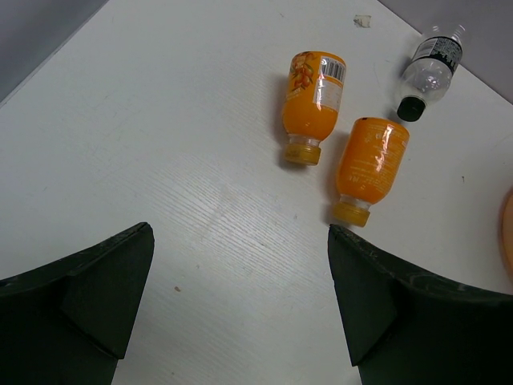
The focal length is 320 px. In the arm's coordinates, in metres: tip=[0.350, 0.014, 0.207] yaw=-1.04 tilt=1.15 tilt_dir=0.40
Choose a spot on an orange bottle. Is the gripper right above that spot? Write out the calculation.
Orange bottle: at (317, 72)
Going straight down, the gripper lands at: (195, 255)
Gap right in the image ~ 0.110 m
Gap up in the image ~ 0.186 m
Image right, in the arm's axes = (cos(yaw), sin(yaw)) = (cos(-1.04), sin(-1.04)) = (0.506, -0.862)
Image up, in the arm's axes = (-sin(yaw), cos(yaw)) = (0.862, 0.506)
Move = gap right * image right + gap up * image up = 0.110 * (0.506, -0.862) + 0.186 * (0.862, 0.506) = (0.216, -0.001) m
New position = tip + move = (0.350, 0.014) + (0.216, -0.001) = (0.566, 0.013) m
Length of the move = sqrt(0.216**2 + (-0.001)**2) = 0.216 m
Lined up (within 0.02 m)? 0.216 >= 0.02, so no
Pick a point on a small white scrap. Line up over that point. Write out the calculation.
Small white scrap: at (362, 20)
Going straight down, the gripper lands at: (195, 255)
Gap right in the image ~ 0.220 m
Gap up in the image ~ 0.335 m
Image right, in the arm's axes = (cos(yaw), sin(yaw)) = (cos(-1.04), sin(-1.04)) = (0.506, -0.862)
Image up, in the arm's axes = (-sin(yaw), cos(yaw)) = (0.862, 0.506)
Move = gap right * image right + gap up * image up = 0.220 * (0.506, -0.862) + 0.335 * (0.862, 0.506) = (0.400, -0.020) m
New position = tip + move = (0.350, 0.014) + (0.400, -0.020) = (0.750, -0.006) m
Length of the move = sqrt(0.400**2 + (-0.020)**2) = 0.400 m
Lined up before the move (within 0.02 m)? 0.400 >= 0.02, so no
